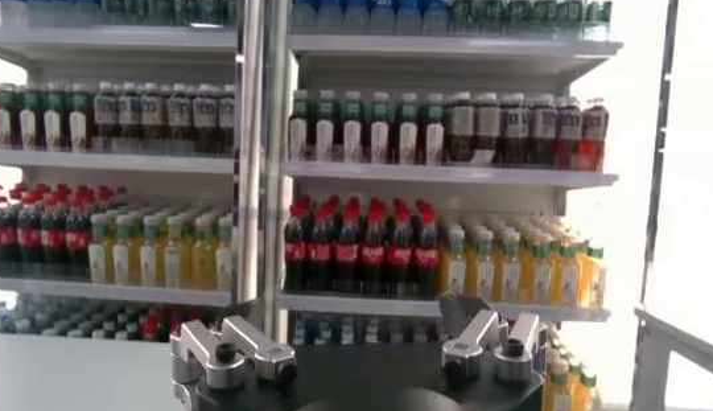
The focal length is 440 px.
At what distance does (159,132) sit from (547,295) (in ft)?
3.74

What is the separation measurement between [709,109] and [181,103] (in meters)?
1.82

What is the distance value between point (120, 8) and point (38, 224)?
0.65 meters

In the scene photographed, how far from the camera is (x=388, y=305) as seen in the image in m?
1.14

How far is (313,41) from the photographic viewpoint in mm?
1169

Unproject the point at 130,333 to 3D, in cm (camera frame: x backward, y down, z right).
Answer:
(-122.4, 36.6, -64.9)

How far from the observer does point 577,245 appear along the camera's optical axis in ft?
3.76

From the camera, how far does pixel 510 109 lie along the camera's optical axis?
116.2 centimetres

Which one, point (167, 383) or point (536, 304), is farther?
point (536, 304)

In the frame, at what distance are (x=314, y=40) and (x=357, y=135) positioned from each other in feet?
0.91

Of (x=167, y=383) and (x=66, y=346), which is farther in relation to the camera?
(x=66, y=346)

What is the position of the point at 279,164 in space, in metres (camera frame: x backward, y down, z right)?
(-1.154, -0.108, -0.205)

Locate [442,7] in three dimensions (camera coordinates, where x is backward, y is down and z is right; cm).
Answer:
(-118.8, -53.3, 23.2)

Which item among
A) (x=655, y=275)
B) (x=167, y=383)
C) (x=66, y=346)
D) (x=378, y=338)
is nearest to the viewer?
(x=167, y=383)

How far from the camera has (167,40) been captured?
1178mm

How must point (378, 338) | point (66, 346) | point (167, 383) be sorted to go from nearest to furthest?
point (167, 383), point (66, 346), point (378, 338)

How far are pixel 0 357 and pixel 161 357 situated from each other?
0.717 feet

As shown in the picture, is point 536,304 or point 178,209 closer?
point 536,304

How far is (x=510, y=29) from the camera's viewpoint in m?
1.20

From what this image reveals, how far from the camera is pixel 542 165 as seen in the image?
1.19 meters

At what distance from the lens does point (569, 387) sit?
3.750 feet

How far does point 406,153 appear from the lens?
1.18m

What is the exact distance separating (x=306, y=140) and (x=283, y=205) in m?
0.19
